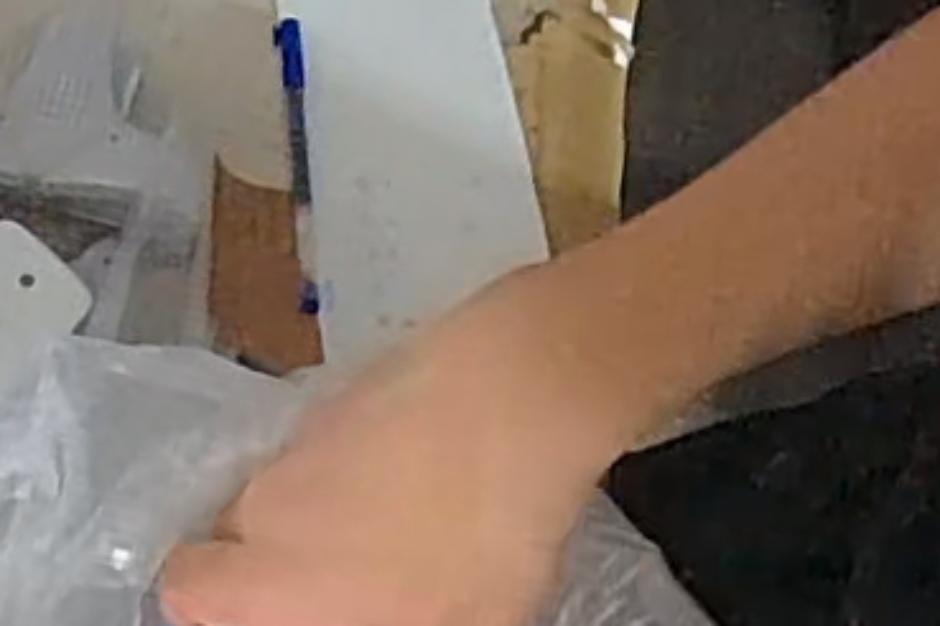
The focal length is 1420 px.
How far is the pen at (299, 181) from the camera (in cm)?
63.0
